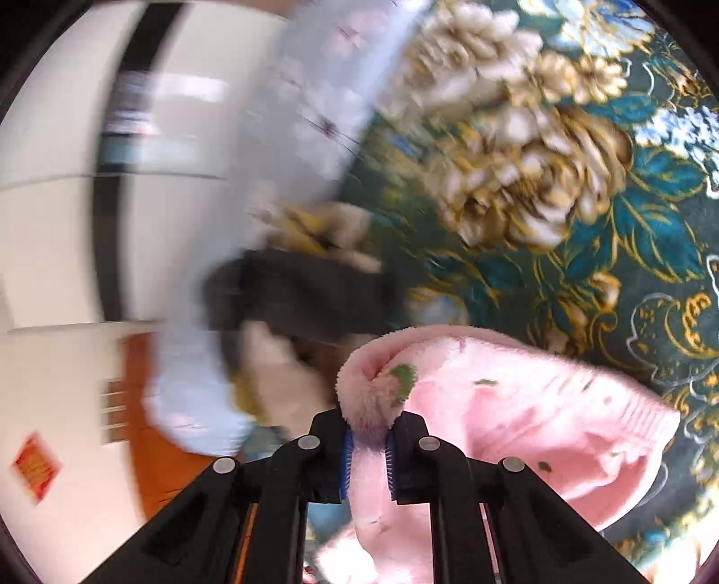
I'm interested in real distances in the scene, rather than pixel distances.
line length the spot at pixel (463, 180) to the spot at pixel (573, 243):
13.2 centimetres
line length the spot at pixel (340, 139) to the spot at pixel (342, 133):
1.3 centimetres
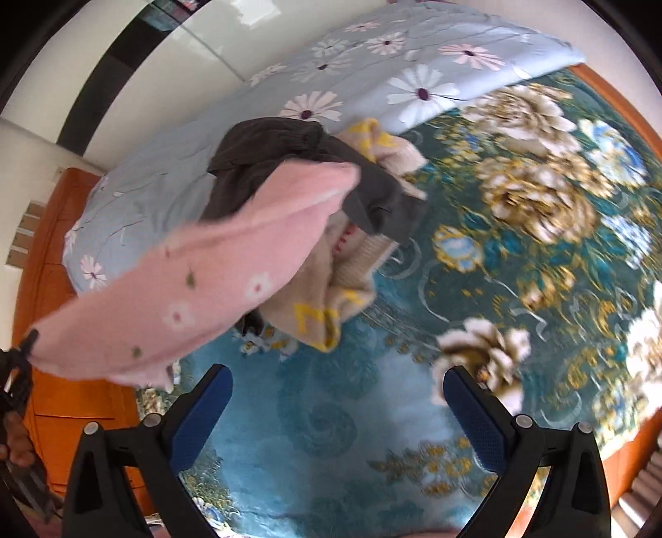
line length the spot at pixel (159, 153) to the spot at pixel (363, 495):
133.9 centimetres
line length the spot at pixel (505, 177) to the spot at pixel (233, 454):
84.9 centimetres
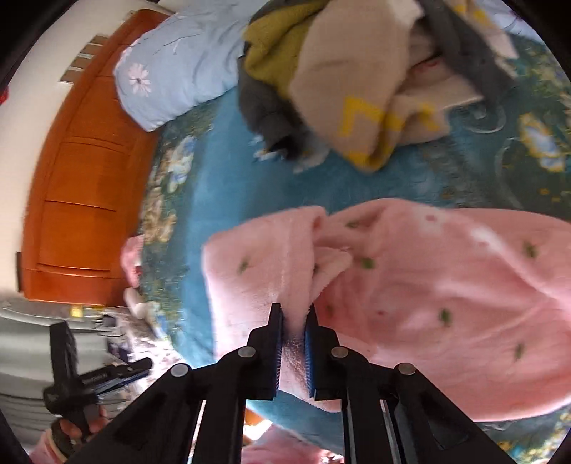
line length the spot at pixel (361, 287) to the spot at pixel (358, 120):
18.8 centimetres
line length the spot at pixel (188, 344) to the spot at pixel (277, 61):
60.1 centimetres
